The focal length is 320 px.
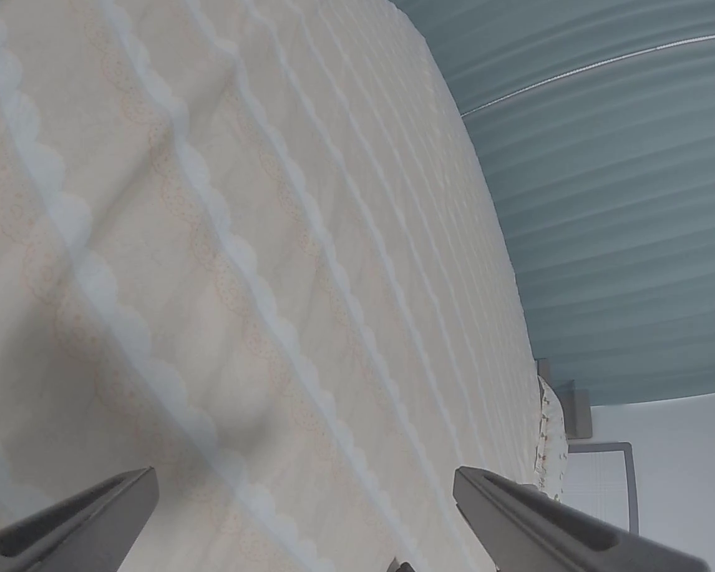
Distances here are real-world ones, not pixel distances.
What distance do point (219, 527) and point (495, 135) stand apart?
157.7 centimetres

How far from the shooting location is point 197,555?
0.359 ft

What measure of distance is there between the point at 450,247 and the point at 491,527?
0.48m

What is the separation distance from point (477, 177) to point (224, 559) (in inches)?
43.75

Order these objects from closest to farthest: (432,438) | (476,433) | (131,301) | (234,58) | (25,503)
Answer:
1. (25,503)
2. (131,301)
3. (234,58)
4. (432,438)
5. (476,433)

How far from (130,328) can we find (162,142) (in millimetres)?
99

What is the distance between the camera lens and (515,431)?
2.580 ft

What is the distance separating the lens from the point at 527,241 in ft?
4.83

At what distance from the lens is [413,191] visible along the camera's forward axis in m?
0.44

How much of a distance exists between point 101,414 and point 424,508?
326 mm

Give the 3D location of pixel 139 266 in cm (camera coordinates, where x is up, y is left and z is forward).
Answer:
(1.1, 9.6, 12.5)

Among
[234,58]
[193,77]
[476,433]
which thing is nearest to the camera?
[193,77]

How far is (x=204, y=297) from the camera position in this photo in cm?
15.0

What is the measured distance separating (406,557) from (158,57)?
0.45m

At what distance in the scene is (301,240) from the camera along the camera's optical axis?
0.727ft

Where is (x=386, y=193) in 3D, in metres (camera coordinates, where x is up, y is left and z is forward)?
(0.102, -0.033, 0.359)

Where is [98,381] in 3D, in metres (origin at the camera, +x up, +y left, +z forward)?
(-0.037, 0.101, 0.099)

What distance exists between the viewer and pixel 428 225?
17.92 inches

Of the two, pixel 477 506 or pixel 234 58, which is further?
pixel 234 58

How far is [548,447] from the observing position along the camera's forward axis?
111.8 cm

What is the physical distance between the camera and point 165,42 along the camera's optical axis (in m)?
0.15

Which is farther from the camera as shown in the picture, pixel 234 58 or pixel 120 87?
pixel 234 58
